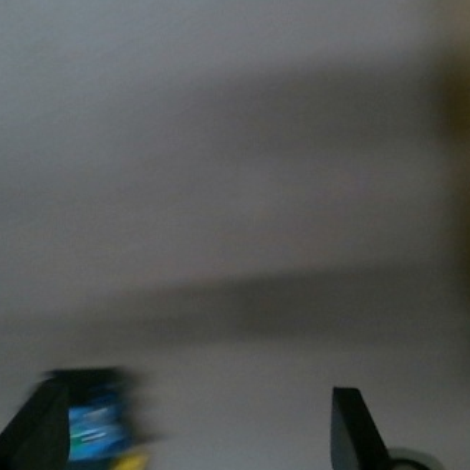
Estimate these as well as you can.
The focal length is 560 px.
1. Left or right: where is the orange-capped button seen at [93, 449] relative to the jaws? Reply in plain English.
For the orange-capped button seen at [93, 449], it's left.
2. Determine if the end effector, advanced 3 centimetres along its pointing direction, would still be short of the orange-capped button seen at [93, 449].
Yes
